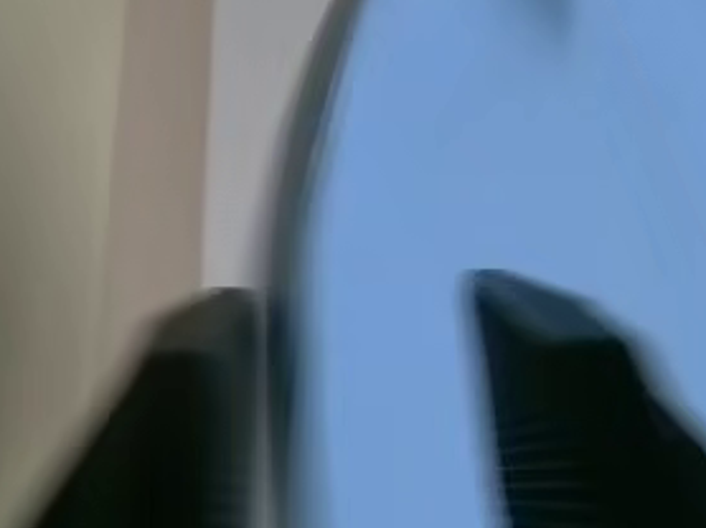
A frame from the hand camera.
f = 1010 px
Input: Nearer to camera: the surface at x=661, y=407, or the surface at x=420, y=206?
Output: the surface at x=661, y=407
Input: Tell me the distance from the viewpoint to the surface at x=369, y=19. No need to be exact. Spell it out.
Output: ten centimetres
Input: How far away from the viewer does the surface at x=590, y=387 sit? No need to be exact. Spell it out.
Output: eight centimetres
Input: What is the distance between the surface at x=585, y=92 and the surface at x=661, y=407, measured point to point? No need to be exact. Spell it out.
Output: nine centimetres
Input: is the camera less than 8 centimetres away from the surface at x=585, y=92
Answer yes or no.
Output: no
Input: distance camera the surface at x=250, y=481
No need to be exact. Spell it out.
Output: eight centimetres
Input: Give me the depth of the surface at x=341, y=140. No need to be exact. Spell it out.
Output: ten centimetres
